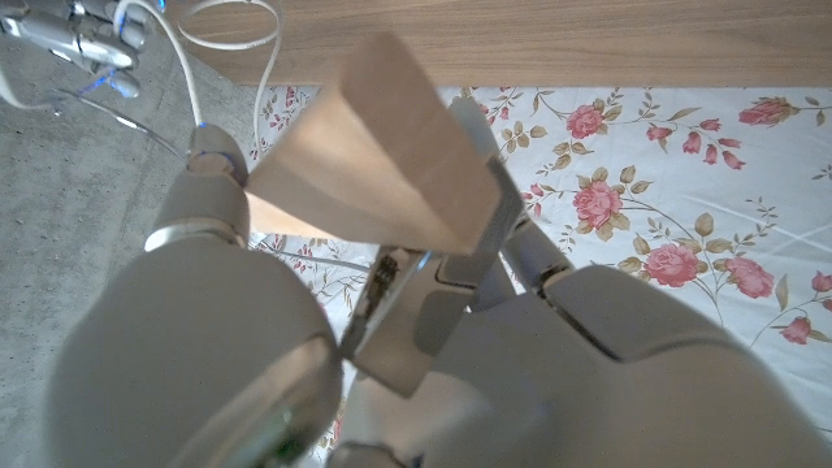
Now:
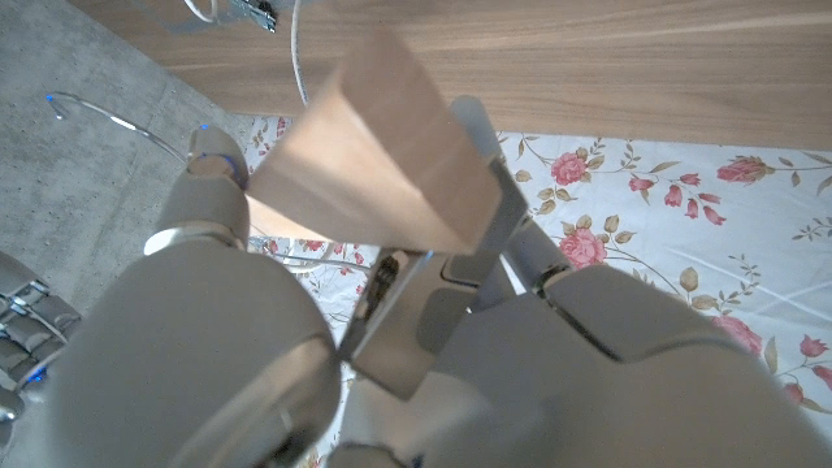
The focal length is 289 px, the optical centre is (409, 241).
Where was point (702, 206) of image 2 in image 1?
[721, 151]
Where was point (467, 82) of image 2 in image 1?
[481, 35]
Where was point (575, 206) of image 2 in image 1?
[591, 158]
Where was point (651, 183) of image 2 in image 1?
[670, 131]
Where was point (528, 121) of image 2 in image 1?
[544, 74]
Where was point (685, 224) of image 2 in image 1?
[703, 170]
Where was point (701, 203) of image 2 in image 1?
[720, 148]
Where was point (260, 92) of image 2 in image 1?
[269, 61]
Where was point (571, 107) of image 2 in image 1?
[589, 55]
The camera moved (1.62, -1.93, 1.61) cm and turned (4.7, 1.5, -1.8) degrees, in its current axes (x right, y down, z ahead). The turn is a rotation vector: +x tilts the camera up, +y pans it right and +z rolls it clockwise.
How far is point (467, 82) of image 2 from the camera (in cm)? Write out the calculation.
Match in image 1: (481, 35)
Lens distortion: small, but non-square pixels can throw off triangulation
Depth ≈ 41.3 cm
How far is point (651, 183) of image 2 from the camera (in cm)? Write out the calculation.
Match in image 1: (670, 131)
Lens distortion: small, but non-square pixels can throw off triangulation
Depth ≈ 38.3 cm
